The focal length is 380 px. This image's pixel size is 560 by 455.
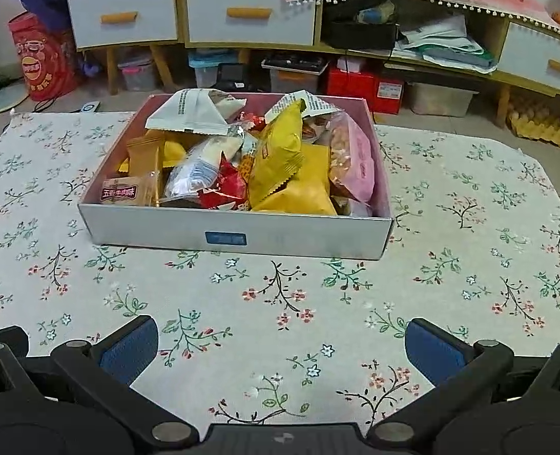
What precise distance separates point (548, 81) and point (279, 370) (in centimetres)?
119.1

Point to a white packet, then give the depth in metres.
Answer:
(192, 110), 0.326 metres

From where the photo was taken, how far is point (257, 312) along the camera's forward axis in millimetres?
264

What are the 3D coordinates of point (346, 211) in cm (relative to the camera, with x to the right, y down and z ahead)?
(5.3, -1.3, 30.5)

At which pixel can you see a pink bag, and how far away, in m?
(355, 159), 0.310 m

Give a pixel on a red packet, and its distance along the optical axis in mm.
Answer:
[228, 187], 297 mm

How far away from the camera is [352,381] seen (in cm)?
22.9

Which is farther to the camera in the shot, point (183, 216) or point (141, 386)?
point (183, 216)

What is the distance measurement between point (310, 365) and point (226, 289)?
0.08 m

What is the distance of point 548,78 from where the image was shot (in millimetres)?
889

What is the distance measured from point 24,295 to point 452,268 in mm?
363

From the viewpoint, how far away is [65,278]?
11.14 inches

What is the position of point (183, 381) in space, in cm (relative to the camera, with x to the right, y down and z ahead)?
(-6.2, 9.9, 22.6)

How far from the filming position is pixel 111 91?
115.2 centimetres

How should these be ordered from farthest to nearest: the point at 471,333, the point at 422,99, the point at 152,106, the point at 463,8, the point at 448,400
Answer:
the point at 422,99 → the point at 463,8 → the point at 152,106 → the point at 471,333 → the point at 448,400

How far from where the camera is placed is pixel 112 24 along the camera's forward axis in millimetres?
939

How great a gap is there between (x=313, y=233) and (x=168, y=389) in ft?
0.49

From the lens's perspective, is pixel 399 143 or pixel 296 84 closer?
pixel 399 143

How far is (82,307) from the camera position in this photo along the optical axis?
264mm

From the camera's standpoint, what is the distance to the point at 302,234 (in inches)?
11.07

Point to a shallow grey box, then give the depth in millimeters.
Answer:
(232, 234), 284 millimeters

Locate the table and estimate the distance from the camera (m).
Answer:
(489, 277), 0.289 m
